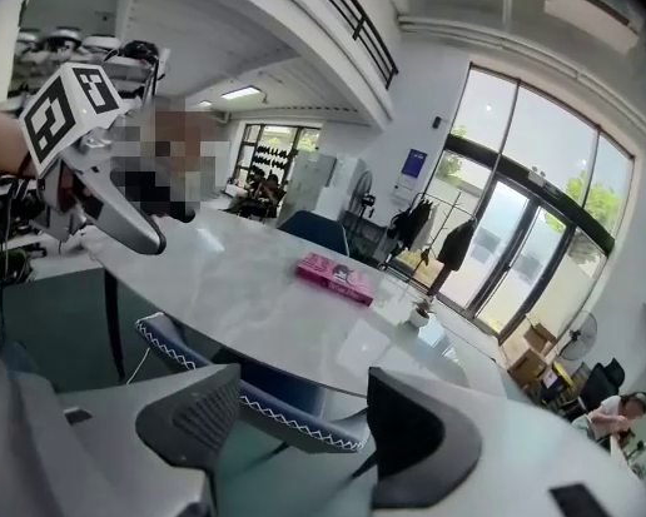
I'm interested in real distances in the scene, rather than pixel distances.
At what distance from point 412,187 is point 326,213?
155.7cm

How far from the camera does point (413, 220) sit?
278.9cm

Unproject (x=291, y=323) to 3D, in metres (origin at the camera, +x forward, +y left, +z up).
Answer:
(0.361, 0.064, -0.131)

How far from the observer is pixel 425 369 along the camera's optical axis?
0.371 metres

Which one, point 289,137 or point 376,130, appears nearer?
point 376,130

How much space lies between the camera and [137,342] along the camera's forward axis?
693mm

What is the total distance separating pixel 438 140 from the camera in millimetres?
2652

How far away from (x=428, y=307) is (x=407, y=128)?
3.587 meters

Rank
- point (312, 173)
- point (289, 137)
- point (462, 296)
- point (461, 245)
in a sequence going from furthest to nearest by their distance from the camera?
point (289, 137) > point (312, 173) > point (462, 296) > point (461, 245)

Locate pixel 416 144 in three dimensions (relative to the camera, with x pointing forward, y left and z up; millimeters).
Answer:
(2850, -1591, 1945)

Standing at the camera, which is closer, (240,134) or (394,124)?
(394,124)

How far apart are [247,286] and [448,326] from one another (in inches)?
113.50

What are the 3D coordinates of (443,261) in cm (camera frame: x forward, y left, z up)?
(268.8, -186.8, -1.0)

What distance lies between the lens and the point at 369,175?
2.581m

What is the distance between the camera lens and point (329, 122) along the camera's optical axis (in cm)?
360.6

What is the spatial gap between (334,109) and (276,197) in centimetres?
225.4

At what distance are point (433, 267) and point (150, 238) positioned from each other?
3.667 metres

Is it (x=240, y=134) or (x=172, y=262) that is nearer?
(x=172, y=262)

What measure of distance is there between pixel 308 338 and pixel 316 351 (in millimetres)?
31

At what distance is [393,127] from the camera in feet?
9.825

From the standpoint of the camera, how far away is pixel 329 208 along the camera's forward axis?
132.98 inches

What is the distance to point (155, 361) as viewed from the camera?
0.680 metres

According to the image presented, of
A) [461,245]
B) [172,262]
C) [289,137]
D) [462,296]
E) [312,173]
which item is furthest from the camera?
[289,137]
